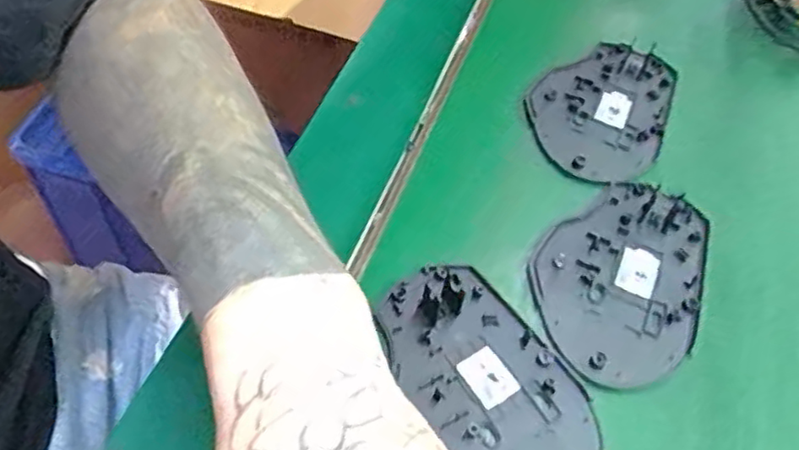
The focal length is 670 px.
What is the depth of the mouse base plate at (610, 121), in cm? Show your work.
Endpoints: (523, 101), (672, 101)
Actual size ≈ 8.3 cm
Size in pixels = 672 - 523 = 149 px
Distance from the camera = focal length * actual size / size in pixels = 670 * 8.3 / 149 = 37.3 cm
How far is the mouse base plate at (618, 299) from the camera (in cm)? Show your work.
Endpoints: (618, 182), (618, 390)
Actual size ≈ 9.4 cm
Size in pixels = 390 - 182 = 208 px
Distance from the camera = focal length * actual size / size in pixels = 670 * 9.4 / 208 = 30.3 cm
